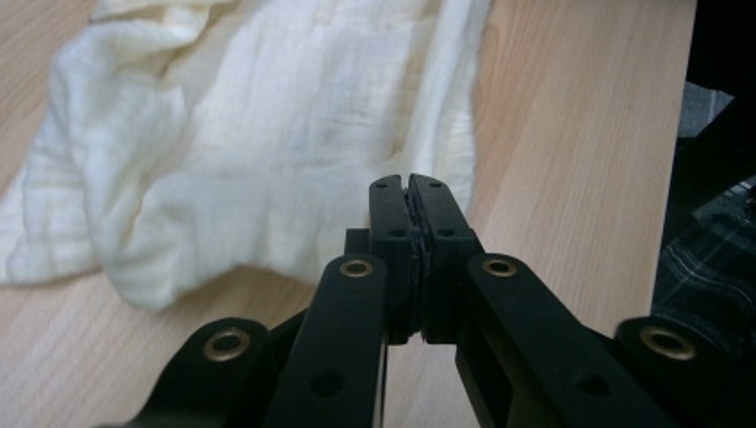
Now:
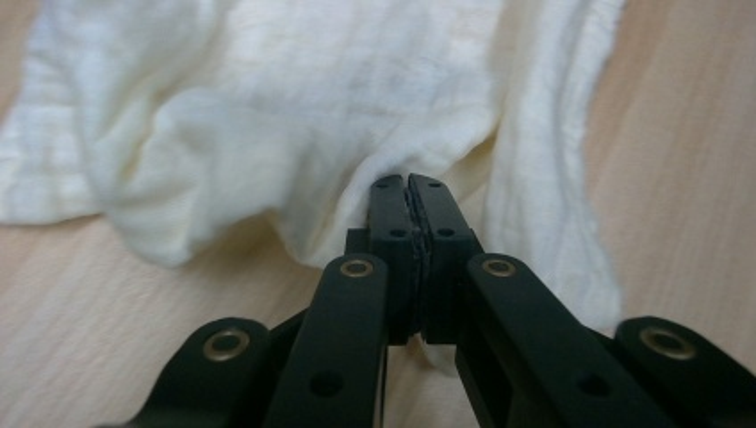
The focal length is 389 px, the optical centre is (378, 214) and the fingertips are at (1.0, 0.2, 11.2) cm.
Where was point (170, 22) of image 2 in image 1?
[152, 123]
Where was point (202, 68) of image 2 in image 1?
[175, 153]
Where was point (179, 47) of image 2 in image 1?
[158, 140]
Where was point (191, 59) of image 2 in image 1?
[167, 148]
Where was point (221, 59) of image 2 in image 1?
[191, 145]
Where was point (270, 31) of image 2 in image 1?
[229, 122]
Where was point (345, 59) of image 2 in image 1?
[288, 131]
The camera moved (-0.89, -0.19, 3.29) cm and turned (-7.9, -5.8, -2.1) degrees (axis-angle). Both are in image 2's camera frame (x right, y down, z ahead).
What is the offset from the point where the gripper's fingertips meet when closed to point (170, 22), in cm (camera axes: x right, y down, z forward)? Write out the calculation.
Match in image 1: (152, 123)
Lens distortion: small
Without the rotation = (152, 123) rotated by (7.9, 5.8, 2.1) degrees = (198, 63)
Disparity in y = 63 − 22 = 41 px
Pixels from centre = 63 − 214 = -151 px
Depth = (focal length × move down − pixels from centre × move ahead) / disparity = (389 × (-0.19) − (-151) × 3.29) / 41 = (-73.91 − (-496.79)) / 41 = 422.88 / 41 = 10.3 cm
Right of the camera = (x − centre x) × depth / focal length = (170 − 378) × 10.3 / 389 = -5.5 cm
Down from the camera = (y − centre y) × depth / focal length = (22 − 214) × 10.3 / 389 = -5.1 cm
Offset = (right, down, depth) − fingertips = (-5.5, -5.1, 10.3) − (1.0, 0.2, 11.2) = (-6.5, -5.3, -0.9) cm
Between the fingers? no
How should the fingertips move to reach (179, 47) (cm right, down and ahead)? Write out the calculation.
Match in image 1: (158, 140)
Lens distortion: small
Without the rotation = (158, 140) rotated by (7.9, 5.8, 2.1) degrees = (204, 80)
Disparity in y = 80 − 47 = 33 px
Pixels from centre = 80 − 214 = -134 px
Depth = (focal length × move down − pixels from centre × move ahead) / disparity = (389 × (-0.19) − (-134) × 3.29) / 33 = (-73.91 − (-440.86)) / 33 = 366.95 / 33 = 11.1 cm
Right of the camera = (x − centre x) × depth / focal length = (179 − 378) × 11.1 / 389 = -5.7 cm
Down from the camera = (y − centre y) × depth / focal length = (47 − 214) × 11.1 / 389 = -4.8 cm
Offset = (right, down, depth) − fingertips = (-5.7, -4.8, 11.1) − (1.0, 0.2, 11.2) = (-6.7, -5.0, -0.1) cm
Between the fingers? no
